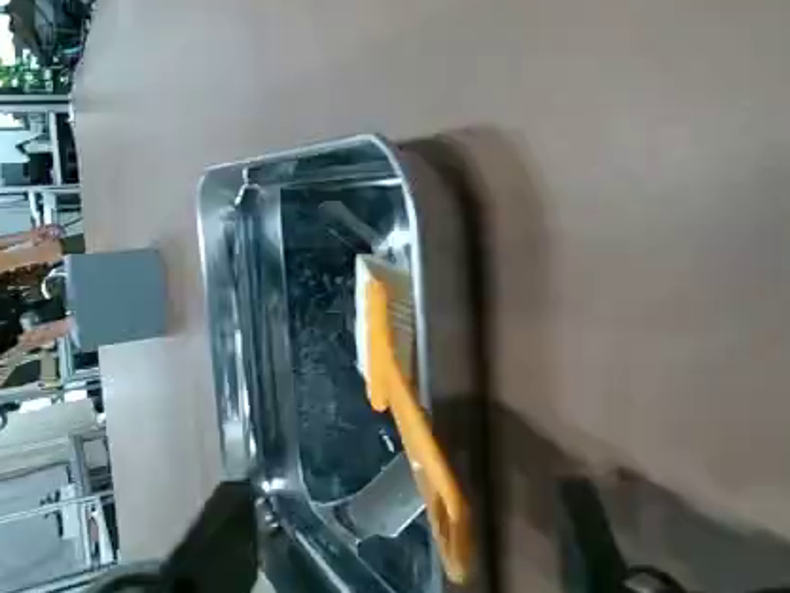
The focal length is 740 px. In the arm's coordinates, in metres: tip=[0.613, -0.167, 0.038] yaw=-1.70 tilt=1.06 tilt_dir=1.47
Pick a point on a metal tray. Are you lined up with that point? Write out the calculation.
Metal tray: pixel (285, 218)
Going straight down, the gripper lands at: (450, 487)
Error right in the image ≈ -0.208 m
Error up in the image ≈ 0.040 m
Image right, in the arm's axes = (cos(yaw), sin(yaw)) = (cos(-1.70), sin(-1.70)) = (-0.129, -0.992)
Image up, in the arm's axes = (-sin(yaw), cos(yaw)) = (0.992, -0.129)
Move = error right × image right + error up × image up = -0.208 × (-0.129, -0.992) + 0.040 × (0.992, -0.129) = (0.067, 0.201) m
New position = tip + move = (0.613, -0.167) + (0.067, 0.201) = (0.680, 0.034) m
Length of the move = √(0.067² + 0.201²) = 0.212 m
Lined up (within 0.02 m)? 0.212 ≥ 0.02, so no
